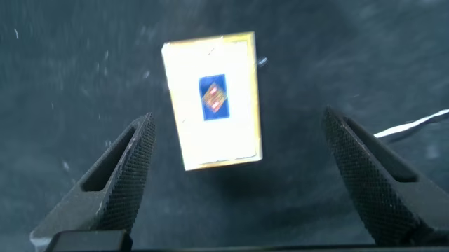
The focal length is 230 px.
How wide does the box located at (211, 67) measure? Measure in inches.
2.5
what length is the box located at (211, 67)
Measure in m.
0.096
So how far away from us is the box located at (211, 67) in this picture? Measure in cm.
15.8
